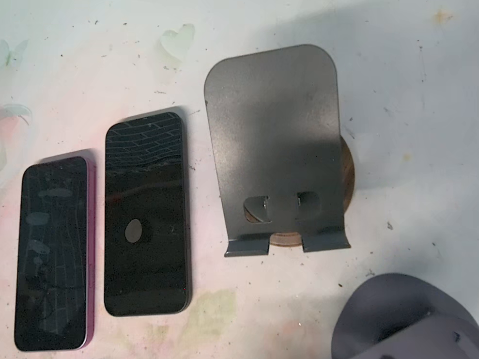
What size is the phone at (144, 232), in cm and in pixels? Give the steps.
Actual size ≈ 14.7 cm
Edges: (141, 117), (147, 314)
Size in the image = sqrt((147 - 141)^2 + (314 - 117)^2) = 197 px
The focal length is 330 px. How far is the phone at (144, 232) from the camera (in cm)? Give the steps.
Distance = focal length * actual size / size in the image = 330 * 14.7 / 197 = 24.6 cm
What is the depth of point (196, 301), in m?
0.24
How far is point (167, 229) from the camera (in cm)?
25.3
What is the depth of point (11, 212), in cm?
30.6
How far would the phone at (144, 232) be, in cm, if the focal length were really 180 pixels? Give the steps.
Distance = focal length * actual size / size in the image = 180 * 14.7 / 197 = 13.4 cm
